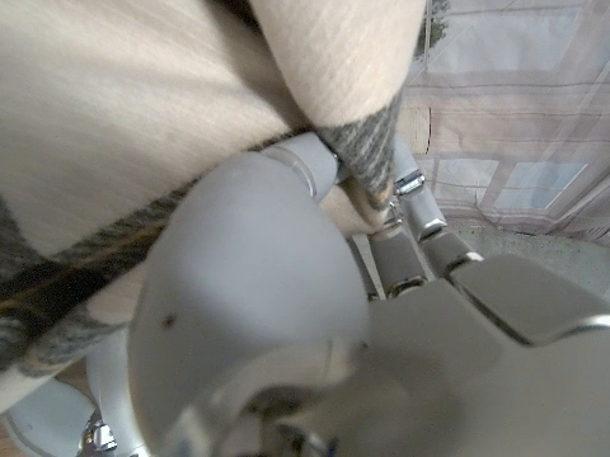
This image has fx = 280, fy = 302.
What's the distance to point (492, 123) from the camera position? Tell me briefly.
Close to 444 mm.

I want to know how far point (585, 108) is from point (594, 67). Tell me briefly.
It's about 68 mm.

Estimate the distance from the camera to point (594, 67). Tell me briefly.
Looks like 326 mm.

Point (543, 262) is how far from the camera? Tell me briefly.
Its depth is about 724 mm.

